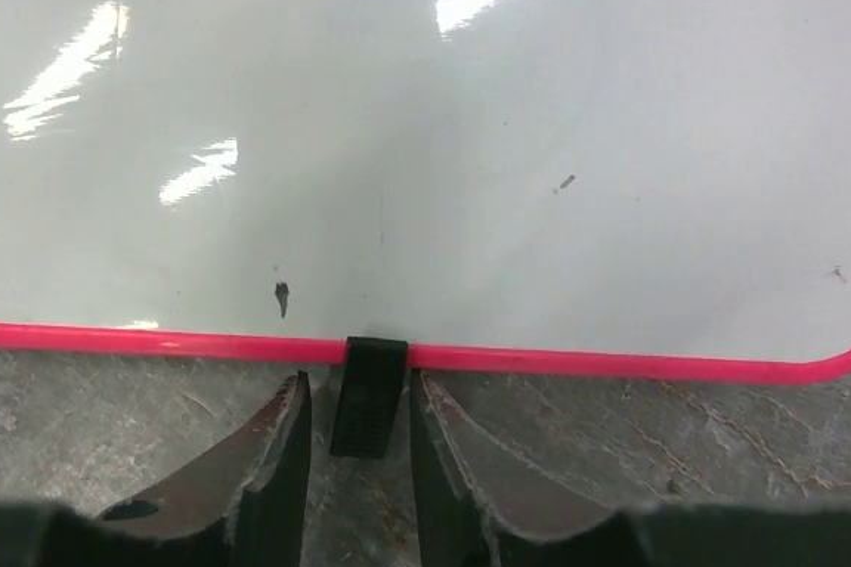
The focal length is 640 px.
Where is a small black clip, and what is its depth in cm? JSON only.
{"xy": [368, 403], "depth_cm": 14.2}
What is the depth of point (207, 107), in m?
0.118
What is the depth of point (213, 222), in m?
0.126
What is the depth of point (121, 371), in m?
0.163
